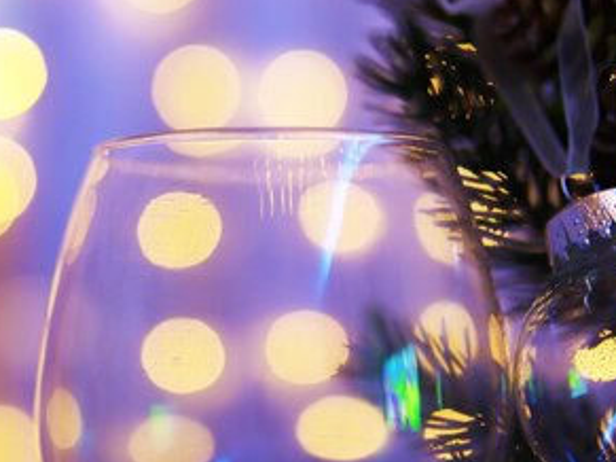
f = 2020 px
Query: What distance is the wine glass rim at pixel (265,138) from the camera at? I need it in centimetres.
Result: 39.4 cm
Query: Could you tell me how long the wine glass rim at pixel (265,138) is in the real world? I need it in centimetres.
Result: 6.6 cm
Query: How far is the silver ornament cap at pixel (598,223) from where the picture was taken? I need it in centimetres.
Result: 43.8 cm
